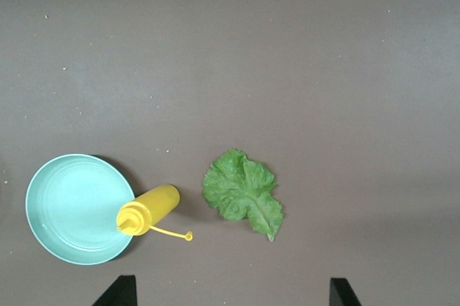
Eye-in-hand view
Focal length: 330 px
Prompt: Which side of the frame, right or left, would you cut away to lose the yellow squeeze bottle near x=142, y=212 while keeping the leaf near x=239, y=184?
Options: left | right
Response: left

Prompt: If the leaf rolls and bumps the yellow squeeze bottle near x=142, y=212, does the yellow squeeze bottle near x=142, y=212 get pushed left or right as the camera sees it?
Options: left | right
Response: left

